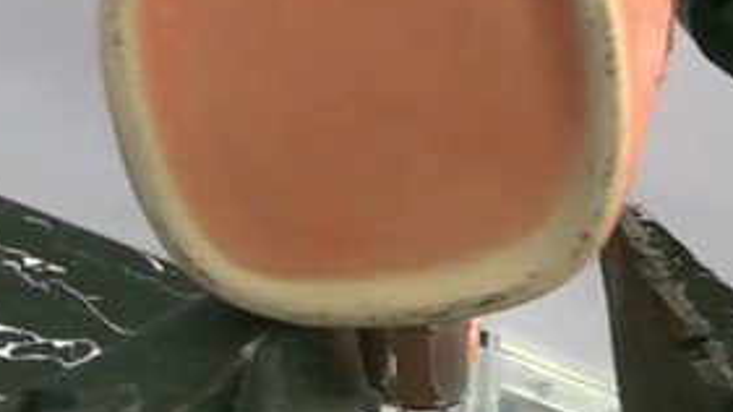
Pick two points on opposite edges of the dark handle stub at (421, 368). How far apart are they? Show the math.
Real span ≈ 1.3 cm
Edges: (364, 374), (473, 364)
Span in the image = √((473 − 364)² + (374 − 364)²) = 109 px
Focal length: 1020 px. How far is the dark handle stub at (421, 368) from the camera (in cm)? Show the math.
Depth = focal length × real span ÷ span in the image = 1020 × 1.3 ÷ 109 = 12.2 cm
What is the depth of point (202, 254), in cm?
8.7
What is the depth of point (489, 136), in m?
0.083
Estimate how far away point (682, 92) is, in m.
0.756
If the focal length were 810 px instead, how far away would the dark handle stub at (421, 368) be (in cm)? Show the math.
Depth = focal length × real span ÷ span in the image = 810 × 1.3 ÷ 109 = 9.7 cm
